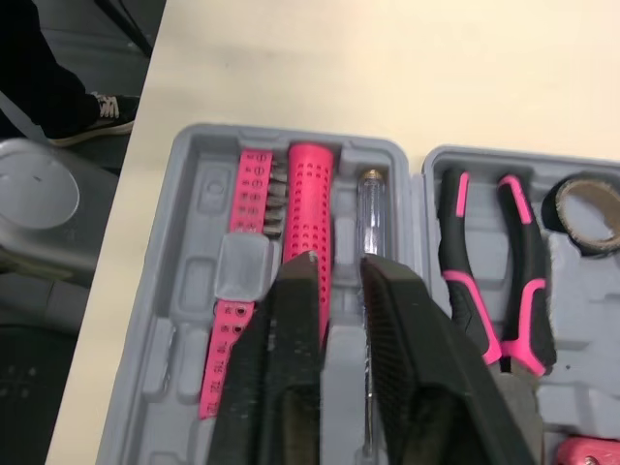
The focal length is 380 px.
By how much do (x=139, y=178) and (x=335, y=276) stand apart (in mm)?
116

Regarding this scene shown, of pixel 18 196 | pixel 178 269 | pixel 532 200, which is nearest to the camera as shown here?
pixel 178 269

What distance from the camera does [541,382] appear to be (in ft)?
0.550

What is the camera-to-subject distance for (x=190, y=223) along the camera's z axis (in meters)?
0.188

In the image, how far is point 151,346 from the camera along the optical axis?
0.512 ft

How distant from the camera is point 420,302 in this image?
72 millimetres

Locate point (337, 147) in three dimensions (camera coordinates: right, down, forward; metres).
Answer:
(0.014, -0.046, 0.197)

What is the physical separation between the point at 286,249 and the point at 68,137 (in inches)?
41.37

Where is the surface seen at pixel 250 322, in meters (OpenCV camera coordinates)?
(-0.011, 0.016, 0.072)

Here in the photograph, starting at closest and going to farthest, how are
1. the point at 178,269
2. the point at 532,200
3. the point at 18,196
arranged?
1. the point at 178,269
2. the point at 532,200
3. the point at 18,196

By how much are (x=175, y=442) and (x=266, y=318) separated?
4.31 inches

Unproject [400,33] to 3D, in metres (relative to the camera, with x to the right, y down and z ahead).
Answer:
(0.062, -0.138, 0.256)

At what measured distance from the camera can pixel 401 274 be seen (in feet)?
0.265

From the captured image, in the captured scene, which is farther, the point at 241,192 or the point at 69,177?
the point at 69,177

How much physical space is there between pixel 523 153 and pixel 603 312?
0.292 ft

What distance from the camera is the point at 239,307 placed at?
0.161m

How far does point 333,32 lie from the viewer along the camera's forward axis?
25.1 cm

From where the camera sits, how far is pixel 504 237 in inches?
7.71

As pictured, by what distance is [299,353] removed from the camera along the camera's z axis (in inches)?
2.38

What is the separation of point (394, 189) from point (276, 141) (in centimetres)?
6.5

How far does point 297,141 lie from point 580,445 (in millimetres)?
183

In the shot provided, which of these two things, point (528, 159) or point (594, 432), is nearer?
point (594, 432)

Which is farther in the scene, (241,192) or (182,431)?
(241,192)
